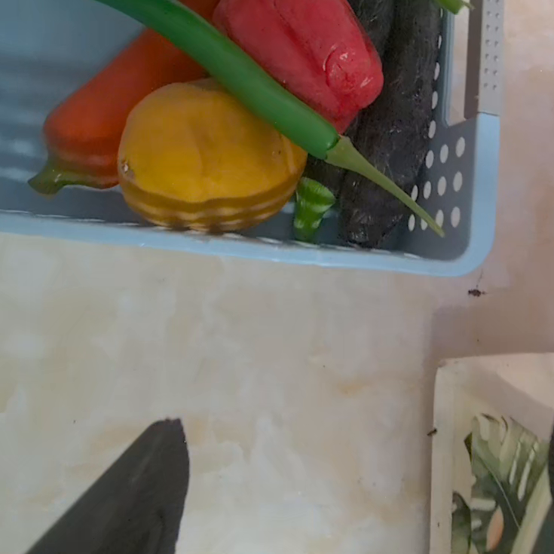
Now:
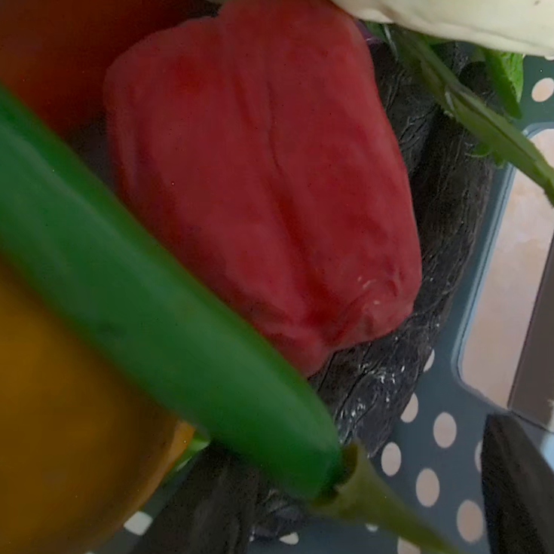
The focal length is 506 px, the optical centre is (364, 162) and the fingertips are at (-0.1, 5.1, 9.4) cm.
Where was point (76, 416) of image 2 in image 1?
[236, 125]
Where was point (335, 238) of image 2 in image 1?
[311, 33]
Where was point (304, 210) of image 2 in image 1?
[296, 28]
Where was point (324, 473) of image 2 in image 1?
[327, 146]
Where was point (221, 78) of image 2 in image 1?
out of view
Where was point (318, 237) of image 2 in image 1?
[304, 35]
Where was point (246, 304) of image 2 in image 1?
[283, 75]
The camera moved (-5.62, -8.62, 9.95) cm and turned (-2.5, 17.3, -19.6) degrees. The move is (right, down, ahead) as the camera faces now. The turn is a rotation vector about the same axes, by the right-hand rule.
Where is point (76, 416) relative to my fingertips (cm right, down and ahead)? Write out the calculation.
Same point in image 1: (236, 125)
Lens distortion: small
Without the rotation = (236, 125) rotated by (2.5, -17.3, 19.6) degrees = (84, 22)
Disparity in y = 22 - 416 = -394 px
Pixels from centre = 22 - 162 = -140 px
Depth = (focal length · move down - pixels from centre · move ahead) / disparity = (506 · (-8.62) - (-140) · 9.95) / (-394) = (-4361.72 - (-1393)) / (-394) = -2968.72 / (-394) = 7.5 cm
Right of the camera ≈ -4.3 cm
Down from the camera ≈ 3.6 cm
Offset = (right, down, depth) - fingertips = (-4.3, 3.6, 7.5) - (-0.1, 5.1, 9.4) = (-4.2, -1.5, -1.9) cm
Is that point where the fingertips would close? no
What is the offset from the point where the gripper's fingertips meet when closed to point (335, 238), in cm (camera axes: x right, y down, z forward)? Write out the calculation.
Same point in image 1: (311, 33)
Lens distortion: small, but non-square pixels can throw off triangulation
Estimated depth ≈ 9.5 cm
Right of the camera = (x - centre x) · depth / focal length = (335 - 364) · 9.5 / 506 = -0.5 cm
Down from the camera = (y - centre y) · depth / focal length = (238 - 162) · 9.5 / 506 = 1.4 cm
Offset = (right, down, depth) - fingertips = (-0.5, 1.4, 9.5) - (-0.1, 5.1, 9.4) = (-0.4, -3.7, 0.1) cm
Is that point where the fingertips would close? no
